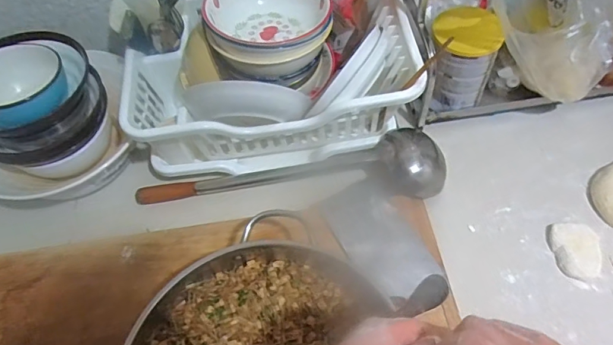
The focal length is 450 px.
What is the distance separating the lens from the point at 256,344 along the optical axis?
0.505 meters

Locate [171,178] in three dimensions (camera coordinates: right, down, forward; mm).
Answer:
(-230, 10, 761)

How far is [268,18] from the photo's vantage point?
68.8cm

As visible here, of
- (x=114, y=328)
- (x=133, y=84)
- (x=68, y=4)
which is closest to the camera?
(x=114, y=328)

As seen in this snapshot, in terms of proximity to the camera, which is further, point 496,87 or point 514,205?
point 496,87

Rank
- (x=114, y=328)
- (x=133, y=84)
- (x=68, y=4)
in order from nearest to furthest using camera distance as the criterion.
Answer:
(x=114, y=328) < (x=133, y=84) < (x=68, y=4)

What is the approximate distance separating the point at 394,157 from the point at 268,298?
0.274 metres

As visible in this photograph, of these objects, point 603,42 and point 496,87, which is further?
point 496,87

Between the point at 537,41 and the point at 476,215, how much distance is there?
26.1 centimetres

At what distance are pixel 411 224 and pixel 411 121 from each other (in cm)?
22.1

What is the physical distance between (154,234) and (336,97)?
1.149 feet

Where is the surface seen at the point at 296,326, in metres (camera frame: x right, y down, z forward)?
(-0.012, 0.189, 0.546)

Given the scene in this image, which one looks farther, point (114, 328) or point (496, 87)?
point (496, 87)

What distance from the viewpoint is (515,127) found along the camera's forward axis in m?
0.768

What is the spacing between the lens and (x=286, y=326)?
1.770ft

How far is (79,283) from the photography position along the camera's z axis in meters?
0.643

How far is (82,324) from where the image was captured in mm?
607

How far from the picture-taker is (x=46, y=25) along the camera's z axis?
77.9 centimetres

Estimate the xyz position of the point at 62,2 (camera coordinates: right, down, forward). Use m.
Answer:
(-0.408, -0.283, 0.742)

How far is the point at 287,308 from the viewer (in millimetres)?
553

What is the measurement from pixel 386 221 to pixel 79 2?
61.7 cm

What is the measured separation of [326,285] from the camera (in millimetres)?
579

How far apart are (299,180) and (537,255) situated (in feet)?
1.252
